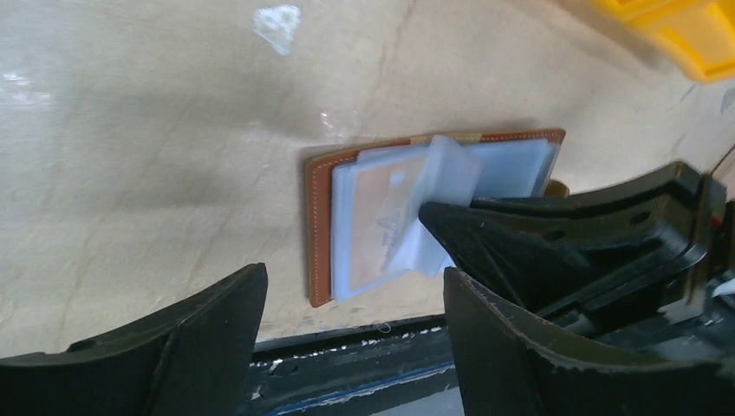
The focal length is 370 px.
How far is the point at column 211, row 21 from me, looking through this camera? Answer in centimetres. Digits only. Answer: 12.5
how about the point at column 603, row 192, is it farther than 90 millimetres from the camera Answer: yes
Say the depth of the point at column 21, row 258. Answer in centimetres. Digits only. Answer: 14.1
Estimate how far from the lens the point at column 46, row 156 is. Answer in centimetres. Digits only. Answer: 12.6
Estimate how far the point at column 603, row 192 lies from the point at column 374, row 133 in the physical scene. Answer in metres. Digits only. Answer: 0.111
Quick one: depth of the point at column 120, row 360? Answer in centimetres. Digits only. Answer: 6.1
